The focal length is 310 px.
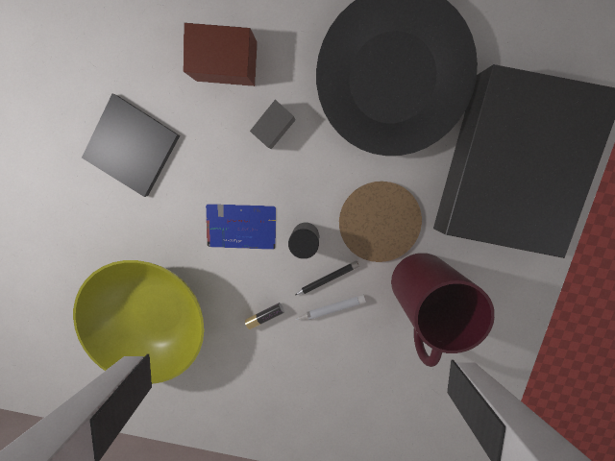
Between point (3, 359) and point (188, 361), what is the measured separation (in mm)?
290

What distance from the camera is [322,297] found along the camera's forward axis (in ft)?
1.301

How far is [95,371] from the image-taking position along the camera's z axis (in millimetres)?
431

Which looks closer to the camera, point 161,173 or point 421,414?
point 161,173

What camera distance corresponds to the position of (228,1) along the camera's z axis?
34.0cm

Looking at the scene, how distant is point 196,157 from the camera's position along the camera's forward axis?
37.2 cm

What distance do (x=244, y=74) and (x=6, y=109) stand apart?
0.300 meters

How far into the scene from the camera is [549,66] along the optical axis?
337mm

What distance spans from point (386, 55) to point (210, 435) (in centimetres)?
54.1

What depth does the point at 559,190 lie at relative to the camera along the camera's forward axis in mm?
322

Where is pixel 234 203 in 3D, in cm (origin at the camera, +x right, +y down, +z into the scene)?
(-8.8, -3.3, 38.0)

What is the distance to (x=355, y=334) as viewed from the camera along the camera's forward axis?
404 millimetres

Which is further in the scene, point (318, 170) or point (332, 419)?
point (332, 419)

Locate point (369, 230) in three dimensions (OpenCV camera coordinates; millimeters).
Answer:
(74, -1, 374)

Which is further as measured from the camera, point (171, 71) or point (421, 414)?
point (421, 414)

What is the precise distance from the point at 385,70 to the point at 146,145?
0.285 meters

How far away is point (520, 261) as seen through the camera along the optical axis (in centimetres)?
37.7
